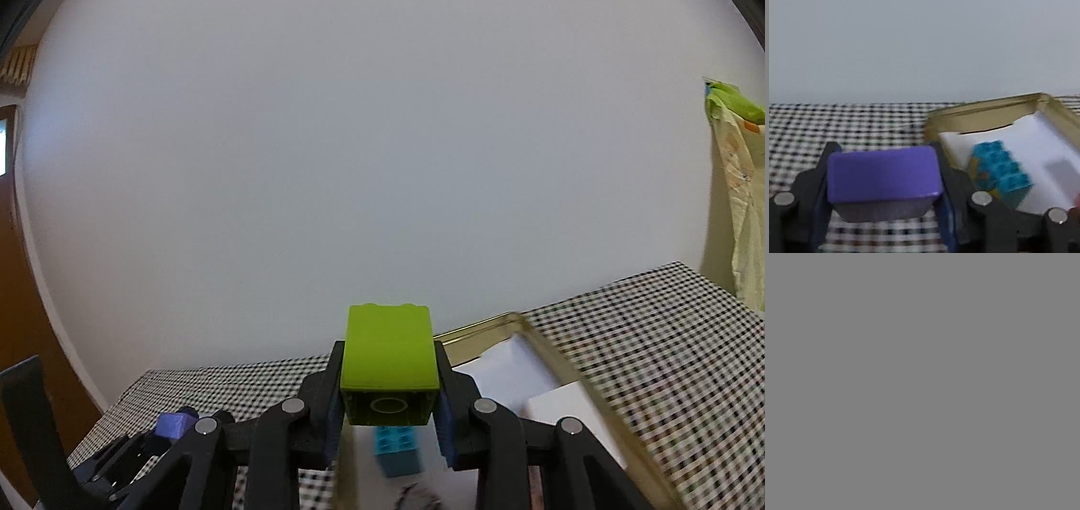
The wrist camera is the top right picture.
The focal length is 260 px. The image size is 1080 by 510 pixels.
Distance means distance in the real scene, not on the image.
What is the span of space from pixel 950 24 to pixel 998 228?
1.044ft

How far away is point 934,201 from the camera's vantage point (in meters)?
0.089

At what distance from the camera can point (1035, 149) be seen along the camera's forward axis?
0.309 meters

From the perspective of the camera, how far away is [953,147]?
292mm

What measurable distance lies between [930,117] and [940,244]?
12.8 cm

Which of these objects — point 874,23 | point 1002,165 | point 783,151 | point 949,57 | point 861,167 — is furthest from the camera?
point 949,57

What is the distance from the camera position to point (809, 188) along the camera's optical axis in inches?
3.11

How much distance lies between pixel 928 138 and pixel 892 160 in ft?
0.561

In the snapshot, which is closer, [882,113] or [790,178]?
[790,178]

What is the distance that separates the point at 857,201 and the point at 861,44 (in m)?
0.289

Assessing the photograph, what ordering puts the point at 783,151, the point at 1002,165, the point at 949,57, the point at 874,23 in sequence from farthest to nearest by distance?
the point at 949,57 > the point at 874,23 > the point at 783,151 > the point at 1002,165

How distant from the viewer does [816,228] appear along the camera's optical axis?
0.070m

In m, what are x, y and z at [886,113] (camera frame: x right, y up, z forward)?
(-0.051, 0.018, 0.352)

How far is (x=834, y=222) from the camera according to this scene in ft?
0.680

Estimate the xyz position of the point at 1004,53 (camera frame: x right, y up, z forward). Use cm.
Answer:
(12.6, 10.7, 38.2)

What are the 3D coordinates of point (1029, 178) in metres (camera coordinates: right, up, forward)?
(0.091, -0.048, 0.214)

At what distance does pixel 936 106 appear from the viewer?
383 millimetres

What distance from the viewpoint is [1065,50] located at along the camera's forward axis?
0.404 m

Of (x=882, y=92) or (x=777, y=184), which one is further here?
(x=882, y=92)

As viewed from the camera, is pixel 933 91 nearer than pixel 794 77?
No

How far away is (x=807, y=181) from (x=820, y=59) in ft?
0.939

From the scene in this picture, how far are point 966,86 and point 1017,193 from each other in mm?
225

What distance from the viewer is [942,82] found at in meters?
0.387
